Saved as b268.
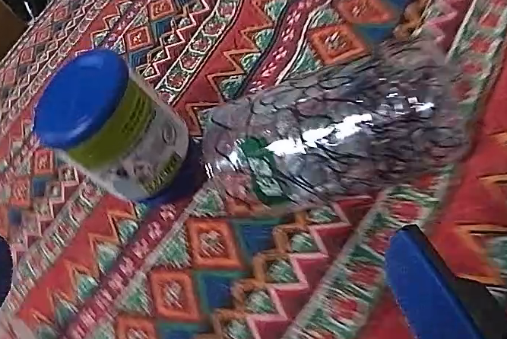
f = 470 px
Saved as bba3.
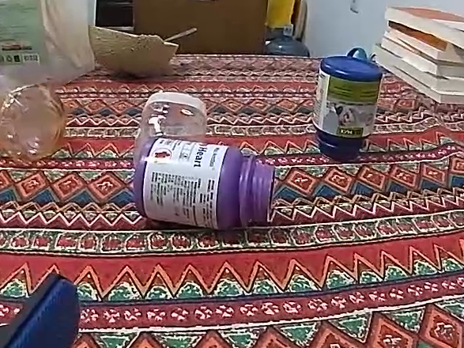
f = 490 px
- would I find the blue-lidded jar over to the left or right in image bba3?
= right
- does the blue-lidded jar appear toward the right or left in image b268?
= left
